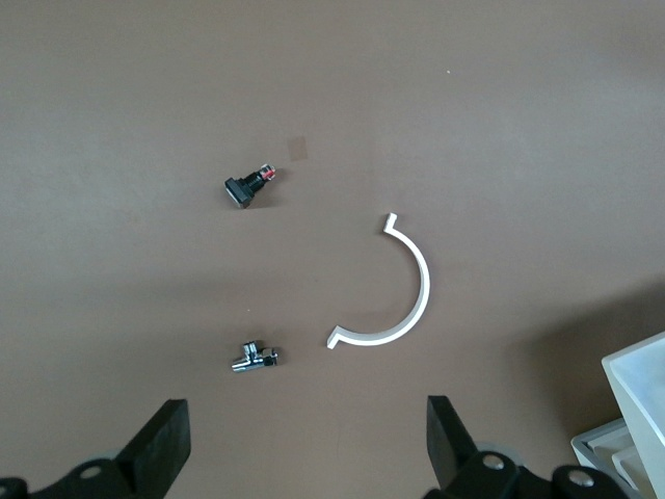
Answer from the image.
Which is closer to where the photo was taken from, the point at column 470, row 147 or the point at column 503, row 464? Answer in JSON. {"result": "point at column 503, row 464"}
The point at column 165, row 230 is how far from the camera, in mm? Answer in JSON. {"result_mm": 531}
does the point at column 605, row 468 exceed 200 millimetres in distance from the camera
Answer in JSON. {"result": true}
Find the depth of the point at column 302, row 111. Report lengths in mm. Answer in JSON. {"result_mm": 514}
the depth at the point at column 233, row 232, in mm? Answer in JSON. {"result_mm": 530}
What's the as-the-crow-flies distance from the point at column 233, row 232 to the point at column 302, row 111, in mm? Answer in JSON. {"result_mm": 180}
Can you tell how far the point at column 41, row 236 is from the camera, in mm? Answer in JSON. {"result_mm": 532}
